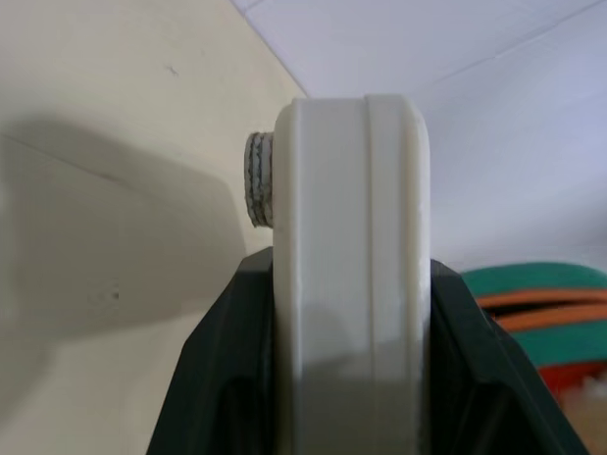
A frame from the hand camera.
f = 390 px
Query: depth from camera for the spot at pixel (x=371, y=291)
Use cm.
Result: ~6.4 cm
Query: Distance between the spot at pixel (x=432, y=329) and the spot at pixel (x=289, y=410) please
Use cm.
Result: ~2.8 cm
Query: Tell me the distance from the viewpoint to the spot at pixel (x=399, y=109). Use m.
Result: ~0.071 m
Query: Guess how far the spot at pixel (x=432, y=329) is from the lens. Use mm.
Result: ~66 mm
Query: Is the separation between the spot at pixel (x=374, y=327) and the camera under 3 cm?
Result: No
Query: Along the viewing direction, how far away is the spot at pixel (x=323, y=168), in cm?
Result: ~6.8 cm
